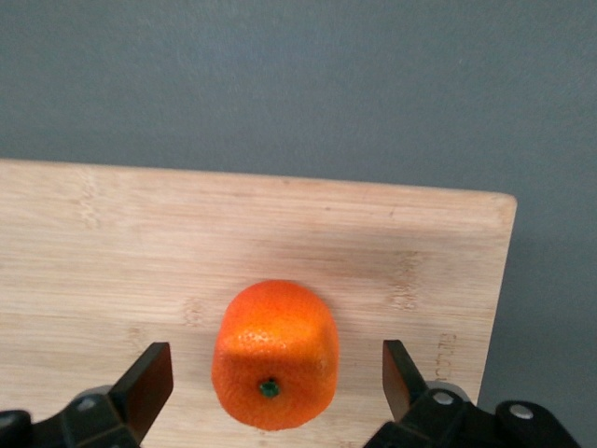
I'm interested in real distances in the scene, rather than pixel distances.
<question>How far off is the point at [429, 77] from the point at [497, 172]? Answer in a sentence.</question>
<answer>The direct distance between the point at [497, 172] and the point at [429, 77] works out to 0.067 meters.</answer>
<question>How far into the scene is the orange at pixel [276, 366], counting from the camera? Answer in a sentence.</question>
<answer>In this image, the depth of the orange at pixel [276, 366] is roughly 0.164 meters.</answer>
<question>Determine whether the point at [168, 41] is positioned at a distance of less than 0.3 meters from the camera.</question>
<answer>Yes</answer>
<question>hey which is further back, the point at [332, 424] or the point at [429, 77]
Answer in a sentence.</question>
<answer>Seen from the camera, of the point at [332, 424] and the point at [429, 77] the further one is the point at [332, 424].</answer>
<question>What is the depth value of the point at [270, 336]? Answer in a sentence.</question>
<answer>The depth at the point at [270, 336] is 0.165 meters.</answer>
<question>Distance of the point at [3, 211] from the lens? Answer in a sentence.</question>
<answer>The point at [3, 211] sits 0.204 meters from the camera.</answer>
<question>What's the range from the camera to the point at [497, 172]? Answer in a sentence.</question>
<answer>From where the picture was taken, the point at [497, 172] is about 0.208 meters away.</answer>
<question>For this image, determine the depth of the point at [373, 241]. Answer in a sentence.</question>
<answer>The z-distance from the camera to the point at [373, 241] is 0.203 meters.</answer>
